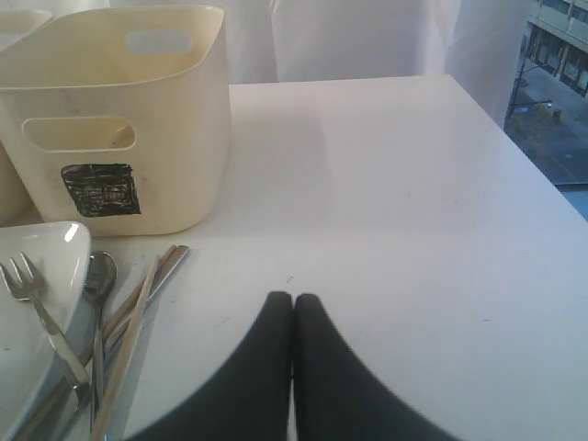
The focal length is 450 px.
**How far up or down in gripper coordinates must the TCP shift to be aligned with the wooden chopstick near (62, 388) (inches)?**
Down 5.0 inches

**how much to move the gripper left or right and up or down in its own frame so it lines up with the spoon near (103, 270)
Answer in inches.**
Left 5.6 inches / down 3.9 inches

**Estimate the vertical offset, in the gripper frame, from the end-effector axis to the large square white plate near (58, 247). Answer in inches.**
Down 3.3 inches

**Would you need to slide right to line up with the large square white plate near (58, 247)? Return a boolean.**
False

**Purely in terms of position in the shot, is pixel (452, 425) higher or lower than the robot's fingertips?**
Lower

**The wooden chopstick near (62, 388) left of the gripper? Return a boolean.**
True

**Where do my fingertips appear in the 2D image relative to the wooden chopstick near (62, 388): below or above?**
Above

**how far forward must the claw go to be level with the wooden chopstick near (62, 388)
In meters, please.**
0.117 meters

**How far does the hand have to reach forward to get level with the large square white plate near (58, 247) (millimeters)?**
219 millimeters

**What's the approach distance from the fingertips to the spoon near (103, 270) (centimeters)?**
21.0 centimeters

